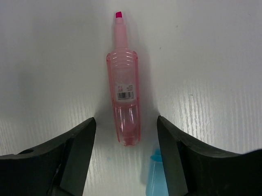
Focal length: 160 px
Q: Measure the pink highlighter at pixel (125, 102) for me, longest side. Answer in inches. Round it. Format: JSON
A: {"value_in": 5}
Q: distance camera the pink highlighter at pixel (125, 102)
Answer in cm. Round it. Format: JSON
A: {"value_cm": 14}
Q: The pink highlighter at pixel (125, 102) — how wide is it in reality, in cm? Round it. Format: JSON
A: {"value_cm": 3}
